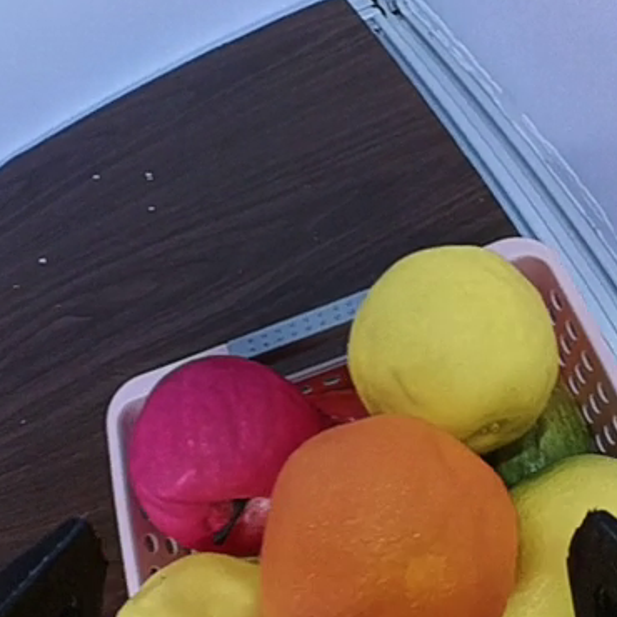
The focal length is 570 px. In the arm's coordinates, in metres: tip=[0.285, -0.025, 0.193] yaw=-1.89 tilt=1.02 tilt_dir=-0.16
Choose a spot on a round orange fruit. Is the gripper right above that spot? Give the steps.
Round orange fruit: at (389, 551)
Spot straight below the gripper: (369, 563)
Offset right in the picture: about 0.004 m
Offset up in the picture: about 0.003 m
Picture right, in the arm's axes = (cos(yaw), sin(yaw)) = (cos(-1.89), sin(-1.89)) = (-0.314, -0.949)
Picture up, in the arm's axes = (-sin(yaw), cos(yaw)) = (0.949, -0.314)
Move = offset right * picture right + offset up * picture up = 0.004 * (-0.314, -0.949) + 0.003 * (0.949, -0.314) = (0.002, -0.005) m
Target = tip + move = (0.285, -0.025) + (0.002, -0.005) = (0.287, -0.030) m
Distance to move = sqrt(0.002^2 + (-0.005)^2) = 0.005 m
Lined up (within 0.02 m)? 0.005 < 0.02, so yes
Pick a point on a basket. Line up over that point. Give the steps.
Basket: at (592, 376)
Spot straight below the gripper: (369, 563)
Offset right in the picture: about 0.075 m
Offset up in the picture: about 0.066 m
Picture right, in the arm's axes = (cos(yaw), sin(yaw)) = (cos(-1.89), sin(-1.89)) = (-0.314, -0.949)
Picture up, in the arm's axes = (-sin(yaw), cos(yaw)) = (0.949, -0.314)
Move = offset right * picture right + offset up * picture up = 0.075 * (-0.314, -0.949) + 0.066 * (0.949, -0.314) = (0.039, -0.092) m
Target = tip + move = (0.285, -0.025) + (0.039, -0.092) = (0.324, -0.117) m
Distance to move = sqrt(0.039^2 + (-0.092)^2) = 0.100 m
Lined up before moving (within 0.02 m)? 0.100 >= 0.02, so no
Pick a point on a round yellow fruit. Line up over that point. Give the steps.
Round yellow fruit: at (195, 609)
Spot straight below the gripper: (369, 563)
Offset right in the picture: about -0.061 m
Offset up in the picture: about -0.014 m
Picture right, in the arm's axes = (cos(yaw), sin(yaw)) = (cos(-1.89), sin(-1.89)) = (-0.314, -0.949)
Picture up, in the arm's axes = (-sin(yaw), cos(yaw)) = (0.949, -0.314)
Move = offset right * picture right + offset up * picture up = -0.061 * (-0.314, -0.949) + (-0.014) * (0.949, -0.314) = (0.006, 0.062) m
Target = tip + move = (0.285, -0.025) + (0.006, 0.062) = (0.291, 0.037) m
Distance to move = sqrt(0.006^2 + 0.062^2) = 0.062 m
Lined up before moving (within 0.02 m)? 0.062 >= 0.02, so no
